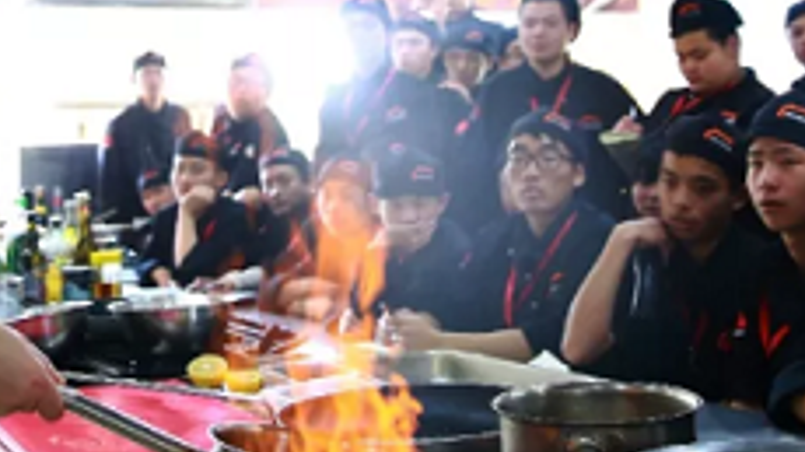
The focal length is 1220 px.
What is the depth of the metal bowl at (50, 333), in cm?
251.2
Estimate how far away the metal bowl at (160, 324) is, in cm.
256.6
